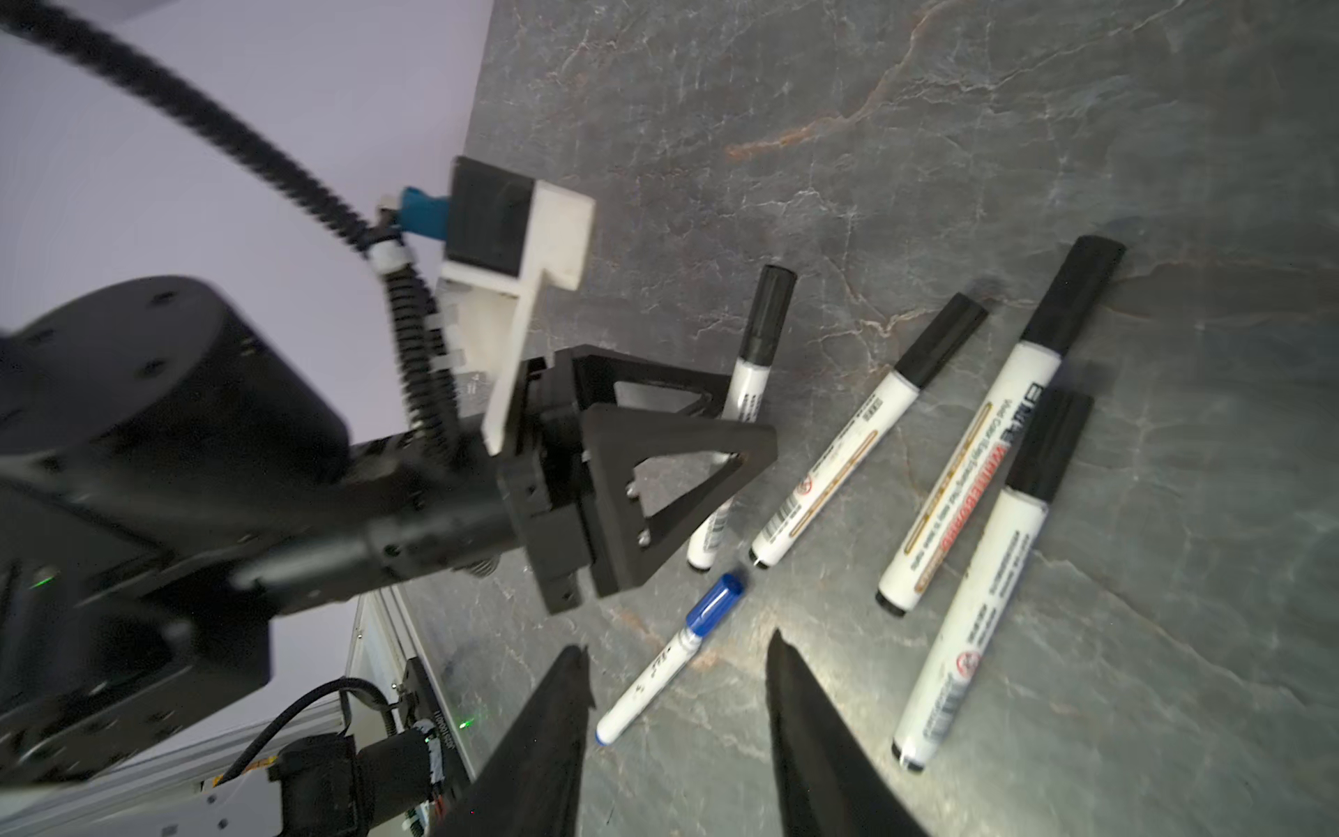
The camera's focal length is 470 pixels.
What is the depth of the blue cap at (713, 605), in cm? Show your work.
Real size ~ 3.6 cm
Opposite edges: (691, 630), (738, 579)
Apparent size = sqrt((738 - 691)**2 + (630 - 579)**2) = 69 px
Depth = focal length * real size / apparent size = 470 * 3.6 / 69 = 24.5 cm
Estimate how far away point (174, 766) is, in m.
0.597
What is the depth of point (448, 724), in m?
0.469
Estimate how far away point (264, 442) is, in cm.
13.5
